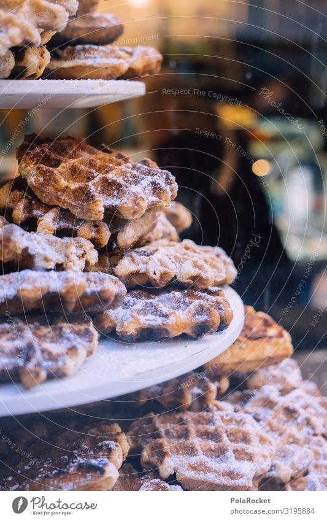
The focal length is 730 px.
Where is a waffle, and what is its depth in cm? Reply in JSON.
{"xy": [93, 178], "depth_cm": 54.5}
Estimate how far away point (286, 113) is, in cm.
64.6
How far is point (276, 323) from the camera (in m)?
0.661
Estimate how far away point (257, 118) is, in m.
0.641
